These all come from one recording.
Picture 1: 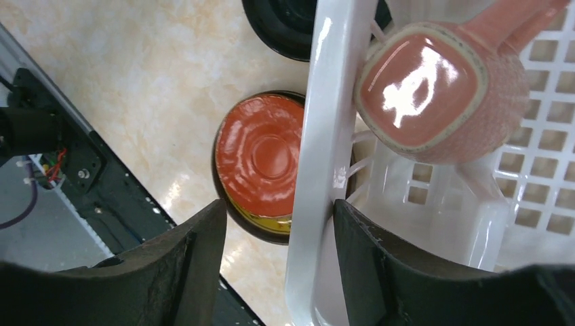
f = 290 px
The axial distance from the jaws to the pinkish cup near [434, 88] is 20 millimetres.
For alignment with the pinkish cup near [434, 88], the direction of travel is right.
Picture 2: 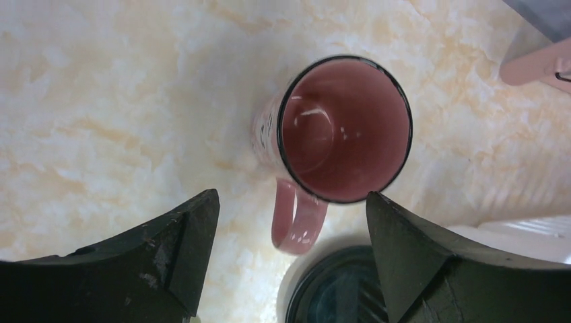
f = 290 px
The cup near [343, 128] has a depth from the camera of 262 millimetres.
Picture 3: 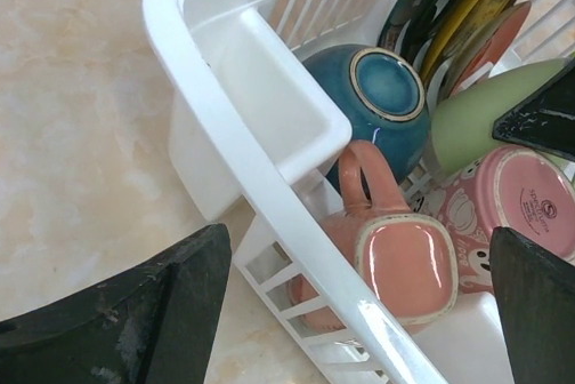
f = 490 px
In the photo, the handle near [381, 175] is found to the right of the gripper.
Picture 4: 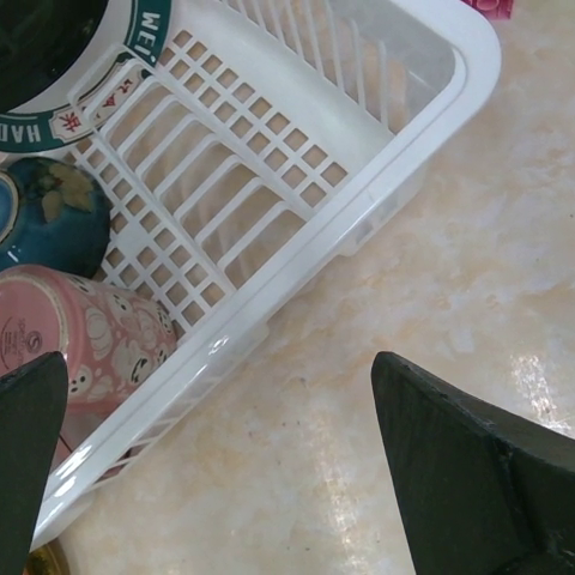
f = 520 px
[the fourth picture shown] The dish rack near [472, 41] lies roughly 170 millimetres from the fingertips.
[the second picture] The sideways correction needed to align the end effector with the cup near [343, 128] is 48 millimetres right.
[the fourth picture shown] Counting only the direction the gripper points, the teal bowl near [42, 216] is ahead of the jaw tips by 199 millimetres.
